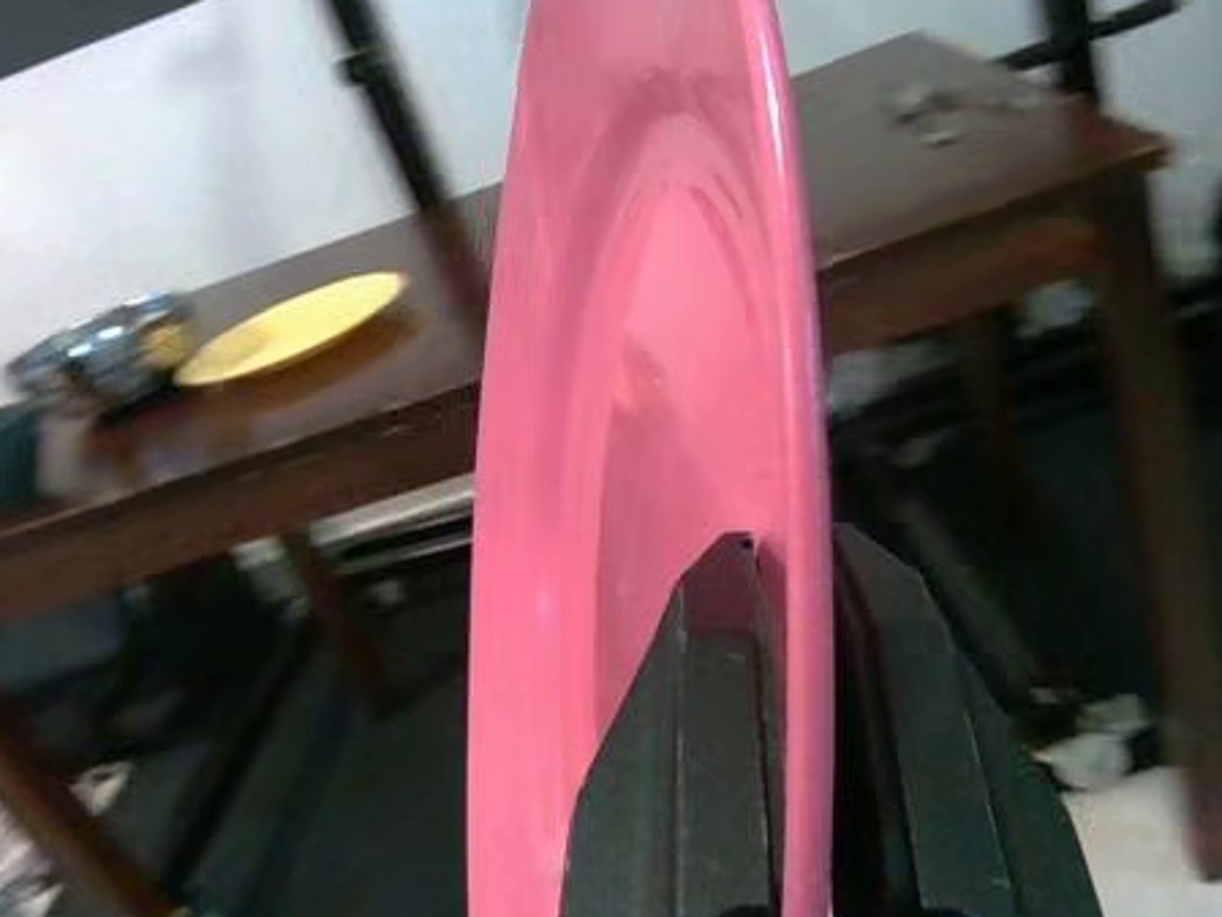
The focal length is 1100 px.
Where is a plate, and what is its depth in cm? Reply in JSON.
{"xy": [317, 319], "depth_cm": 98.1}
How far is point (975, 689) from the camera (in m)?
0.08
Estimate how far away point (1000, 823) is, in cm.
7.1
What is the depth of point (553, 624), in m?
0.20
